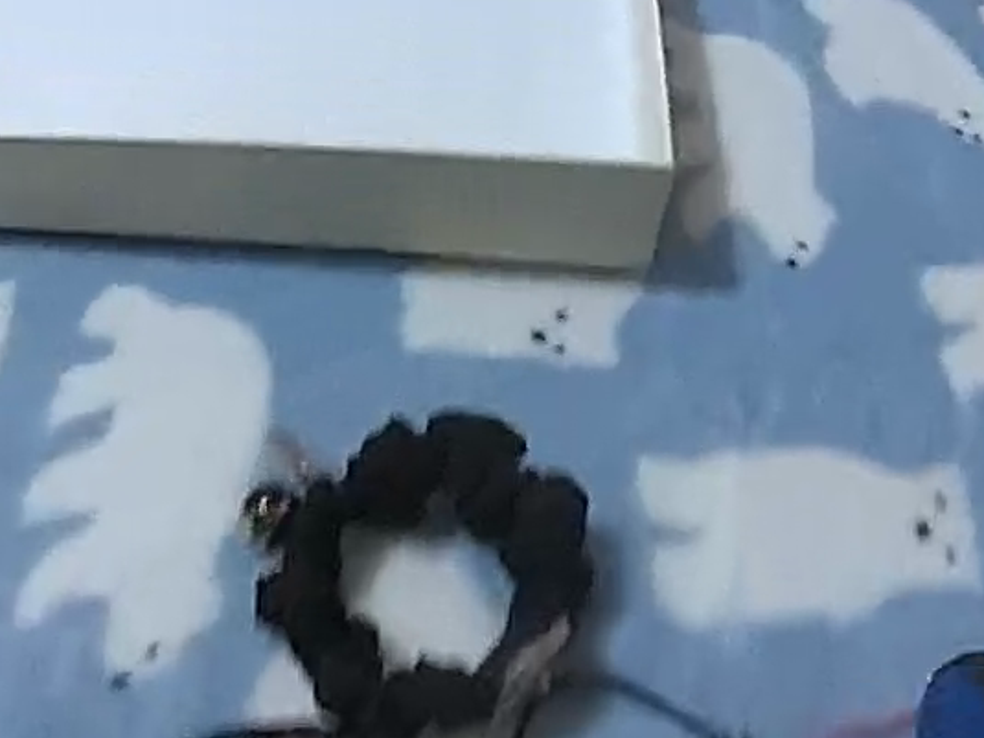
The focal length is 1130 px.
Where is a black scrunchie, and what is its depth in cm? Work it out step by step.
Location: (457, 472)
Edges: (294, 652), (583, 492)
Size in pixels = √((583 - 294)² + (652 - 492)²) = 330 px
Actual size ≈ 6.1 cm
Depth = focal length × actual size / size in pixels = 1130 × 6.1 / 330 = 20.9 cm
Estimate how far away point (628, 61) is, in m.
0.319
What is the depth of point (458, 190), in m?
0.251
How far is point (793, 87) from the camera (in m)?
0.315
